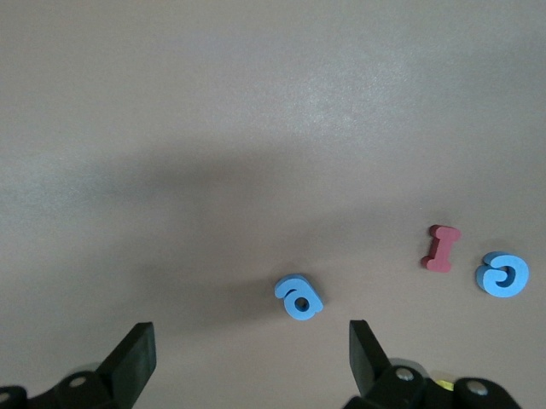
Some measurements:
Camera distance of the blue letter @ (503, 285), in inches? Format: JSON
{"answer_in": 9.1}

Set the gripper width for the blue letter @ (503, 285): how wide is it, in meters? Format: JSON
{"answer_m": 0.031}

